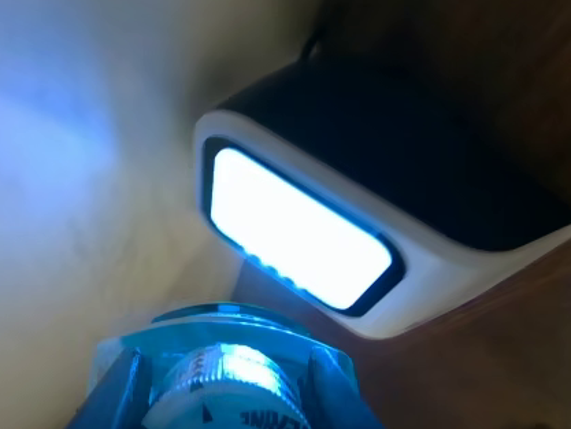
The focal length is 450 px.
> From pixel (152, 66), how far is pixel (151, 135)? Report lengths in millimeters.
Somewhere around 43 millimeters.
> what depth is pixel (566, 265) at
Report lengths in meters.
Somewhere near 0.180 meters.
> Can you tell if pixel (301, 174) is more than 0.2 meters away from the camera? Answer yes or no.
no
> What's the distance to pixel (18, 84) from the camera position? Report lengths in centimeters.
Its depth is about 13.9 centimeters.
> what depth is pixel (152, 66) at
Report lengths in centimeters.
17.4 centimeters.
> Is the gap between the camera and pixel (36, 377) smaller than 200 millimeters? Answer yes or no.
no
